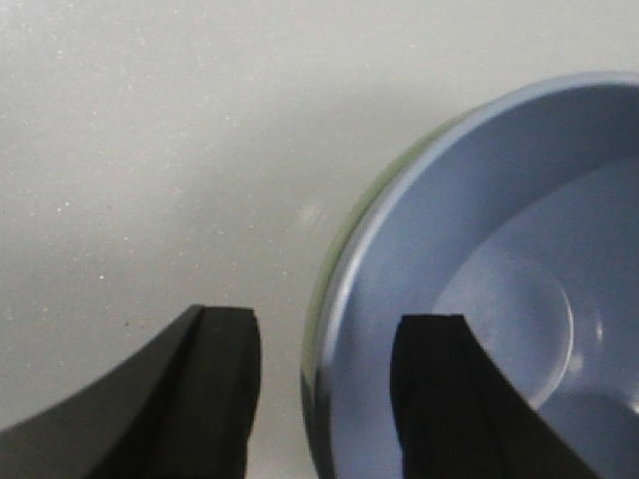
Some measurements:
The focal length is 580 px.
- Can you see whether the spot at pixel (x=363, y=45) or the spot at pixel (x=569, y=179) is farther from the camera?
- The spot at pixel (x=363, y=45).
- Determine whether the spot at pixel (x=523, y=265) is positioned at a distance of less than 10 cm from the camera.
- No.
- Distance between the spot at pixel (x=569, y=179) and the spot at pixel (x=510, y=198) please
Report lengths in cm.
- Approximately 1.7 cm.
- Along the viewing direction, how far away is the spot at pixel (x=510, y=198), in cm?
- Approximately 16.6 cm.
